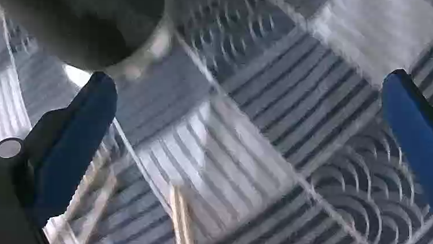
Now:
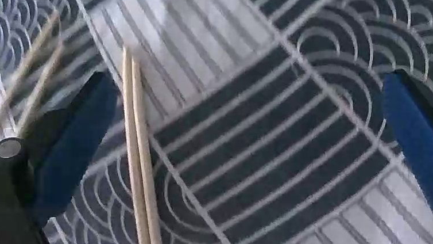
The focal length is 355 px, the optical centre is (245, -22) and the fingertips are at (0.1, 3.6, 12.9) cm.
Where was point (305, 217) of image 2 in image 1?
out of view
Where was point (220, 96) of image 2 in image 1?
[252, 222]
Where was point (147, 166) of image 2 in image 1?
out of view
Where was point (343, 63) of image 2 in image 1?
[347, 195]
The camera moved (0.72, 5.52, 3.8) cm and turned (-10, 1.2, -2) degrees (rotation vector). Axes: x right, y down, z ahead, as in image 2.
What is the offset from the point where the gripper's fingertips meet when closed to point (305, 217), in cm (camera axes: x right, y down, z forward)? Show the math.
Match in image 1: out of view, so can't triangulate
Depth by eye: about 11.6 cm
Right of the camera: about 2.4 cm
Down from the camera: about 9.5 cm
From the fingertips = (right, down, depth) - fingertips = (2.4, 9.5, 11.6) - (0.1, 3.6, 12.9) = (2.3, 5.9, -1.3) cm
Between the fingers? no
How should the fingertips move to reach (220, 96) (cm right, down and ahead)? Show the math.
Match in image 1: (252, 222)
Lens distortion: too large to triangulate
Depth by eye: about 14.9 cm
Right of the camera: about -1.1 cm
Down from the camera: about 5.2 cm
From the fingertips = (right, down, depth) - fingertips = (-1.1, 5.2, 14.9) - (0.1, 3.6, 12.9) = (-1.2, 1.6, 2.0) cm
Between the fingers? no
